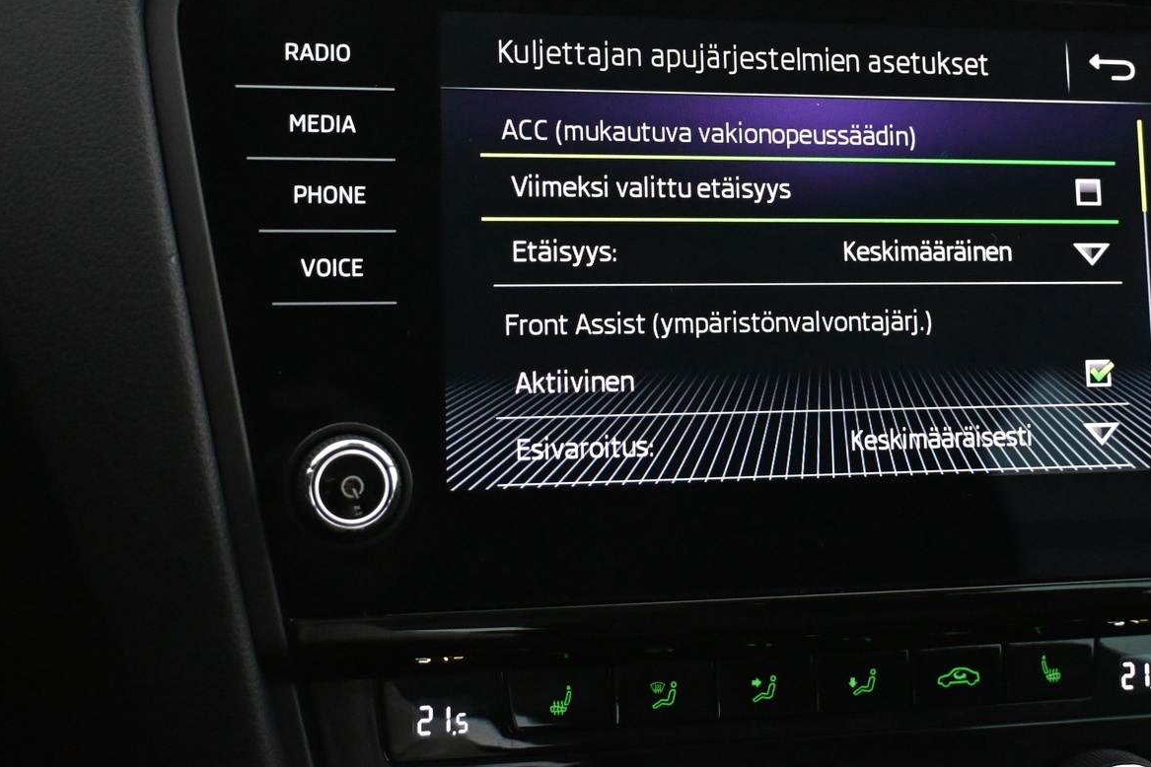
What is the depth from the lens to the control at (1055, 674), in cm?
45.0
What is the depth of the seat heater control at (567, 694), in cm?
41.8
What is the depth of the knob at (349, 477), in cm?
38.6
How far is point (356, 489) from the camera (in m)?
0.380
